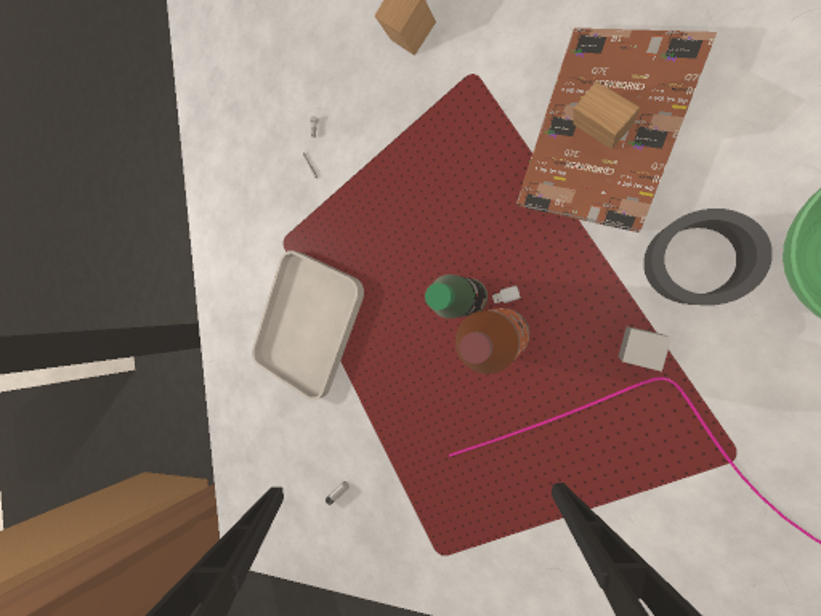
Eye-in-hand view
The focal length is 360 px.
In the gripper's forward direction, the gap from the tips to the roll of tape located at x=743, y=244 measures 26.7 cm.
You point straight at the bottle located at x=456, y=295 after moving 4.7 cm right and 2.5 cm up.
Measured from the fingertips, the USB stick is 38.7 cm away.
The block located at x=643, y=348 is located 37.2 cm from the end effector's fingertips.
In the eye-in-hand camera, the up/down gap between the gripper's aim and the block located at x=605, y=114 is 22.0 cm up.
